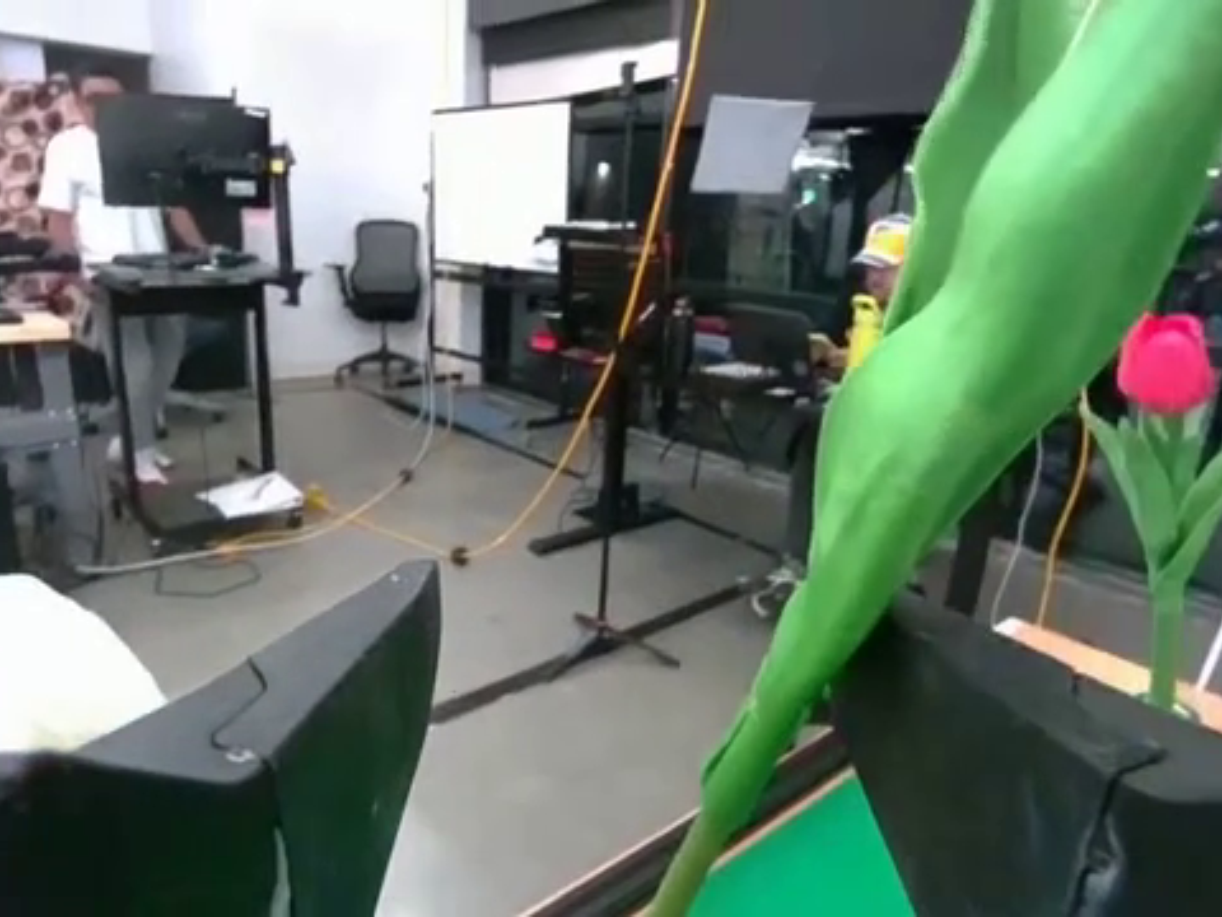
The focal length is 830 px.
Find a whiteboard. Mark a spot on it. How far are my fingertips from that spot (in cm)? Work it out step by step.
Where the fingertips would meet: at (621, 610), depth ~ 11.0 cm
Whiteboard: at (500, 177), depth ~ 443.4 cm
Ahead = object depth - fingertip depth = 443.4 - 11.0 = 432.4 cm
Right of the fingertips ~ -25.1 cm
Down from the fingertips ~ -158.1 cm
Distance = sqrt(ahead**2 + right**2 + down**2) = sqrt(432.4**2 + (-25.1)**2 + (-158.1)**2) = 461.1 cm
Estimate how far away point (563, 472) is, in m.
3.72
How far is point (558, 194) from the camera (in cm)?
417.2
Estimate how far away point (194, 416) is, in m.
4.23
